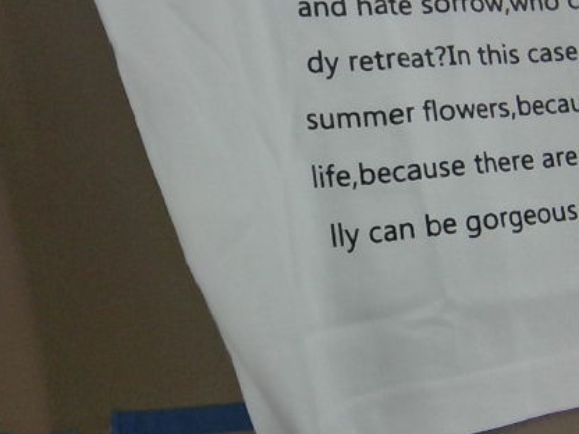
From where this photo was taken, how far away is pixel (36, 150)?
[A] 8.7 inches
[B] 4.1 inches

A

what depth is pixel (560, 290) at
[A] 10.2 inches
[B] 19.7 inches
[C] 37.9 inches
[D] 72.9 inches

A

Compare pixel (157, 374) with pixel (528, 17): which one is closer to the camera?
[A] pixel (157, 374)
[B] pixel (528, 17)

A

